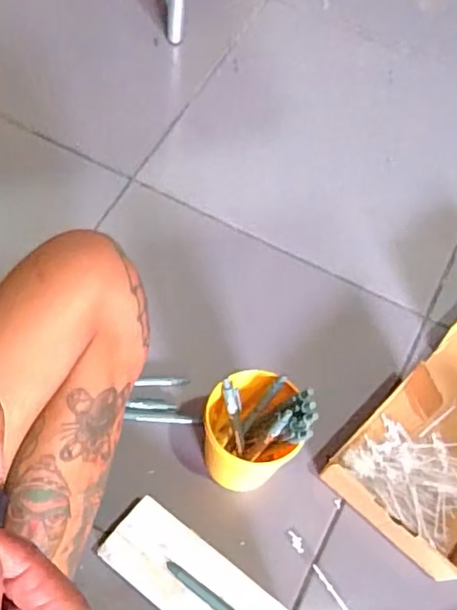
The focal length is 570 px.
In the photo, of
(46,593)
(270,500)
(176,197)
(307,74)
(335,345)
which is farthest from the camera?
(307,74)

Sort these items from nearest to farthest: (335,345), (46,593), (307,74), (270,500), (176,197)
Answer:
(46,593) → (270,500) → (335,345) → (176,197) → (307,74)

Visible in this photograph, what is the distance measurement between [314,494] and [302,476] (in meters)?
0.022

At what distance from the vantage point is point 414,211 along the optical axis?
0.739 m

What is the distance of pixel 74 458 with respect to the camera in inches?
17.38

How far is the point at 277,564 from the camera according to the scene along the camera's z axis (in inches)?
20.82

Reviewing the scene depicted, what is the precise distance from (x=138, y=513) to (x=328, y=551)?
0.641ft

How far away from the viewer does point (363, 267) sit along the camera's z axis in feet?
2.347

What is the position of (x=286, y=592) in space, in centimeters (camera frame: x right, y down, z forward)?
(5.7, 28.0, 51.4)

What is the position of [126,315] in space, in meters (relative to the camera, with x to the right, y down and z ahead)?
(-0.085, 0.013, 0.472)

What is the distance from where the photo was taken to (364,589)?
20.82 inches

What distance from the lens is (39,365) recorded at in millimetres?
420

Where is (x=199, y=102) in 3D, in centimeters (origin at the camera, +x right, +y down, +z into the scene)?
(-4.5, -26.1, 85.3)

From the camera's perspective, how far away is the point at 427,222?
0.733 m

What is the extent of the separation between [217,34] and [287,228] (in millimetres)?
333

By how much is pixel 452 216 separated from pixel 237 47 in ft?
1.278

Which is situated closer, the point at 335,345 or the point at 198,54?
the point at 335,345

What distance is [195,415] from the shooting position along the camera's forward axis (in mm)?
606

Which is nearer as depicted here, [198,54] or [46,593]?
[46,593]

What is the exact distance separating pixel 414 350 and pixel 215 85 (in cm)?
46.1

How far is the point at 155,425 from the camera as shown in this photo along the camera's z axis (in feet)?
1.946

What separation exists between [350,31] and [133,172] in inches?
14.14

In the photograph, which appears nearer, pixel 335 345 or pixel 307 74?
pixel 335 345
